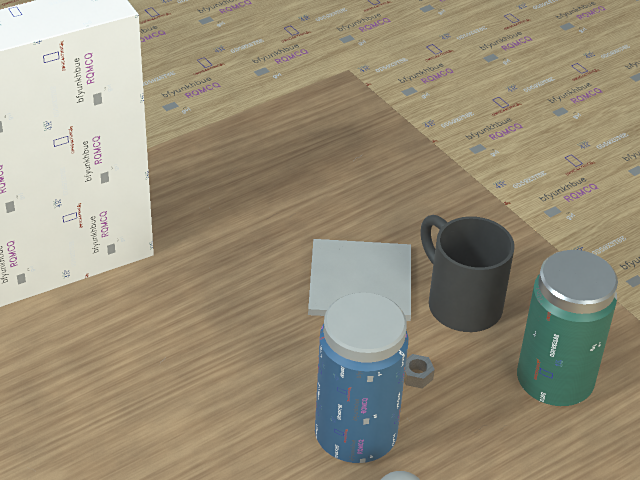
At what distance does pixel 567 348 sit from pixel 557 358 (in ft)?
0.051

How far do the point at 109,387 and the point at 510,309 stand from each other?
14.73 inches

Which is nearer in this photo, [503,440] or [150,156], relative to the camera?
[503,440]

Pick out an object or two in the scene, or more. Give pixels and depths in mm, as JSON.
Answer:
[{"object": "jar", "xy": [360, 377], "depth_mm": 1075}, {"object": "mug", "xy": [463, 285], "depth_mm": 1230}]

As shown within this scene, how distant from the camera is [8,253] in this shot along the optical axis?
48.54 inches

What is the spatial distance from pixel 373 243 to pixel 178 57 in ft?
4.344

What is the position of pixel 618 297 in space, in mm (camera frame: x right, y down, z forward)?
(463, 89, 2164)

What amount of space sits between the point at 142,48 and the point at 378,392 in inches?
63.87

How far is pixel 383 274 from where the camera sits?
130.8 cm

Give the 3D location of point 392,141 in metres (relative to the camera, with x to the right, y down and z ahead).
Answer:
(0.076, -0.103, 1.465)

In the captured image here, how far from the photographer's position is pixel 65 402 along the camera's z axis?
46.90 inches

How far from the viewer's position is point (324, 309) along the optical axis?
4.173 feet

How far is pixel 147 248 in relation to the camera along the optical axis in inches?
51.80

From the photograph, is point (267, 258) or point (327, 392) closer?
point (327, 392)

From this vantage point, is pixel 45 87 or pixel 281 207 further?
pixel 281 207

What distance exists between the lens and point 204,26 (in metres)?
2.654

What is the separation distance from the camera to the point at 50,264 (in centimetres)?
126.7

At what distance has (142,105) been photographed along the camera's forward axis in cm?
120.2
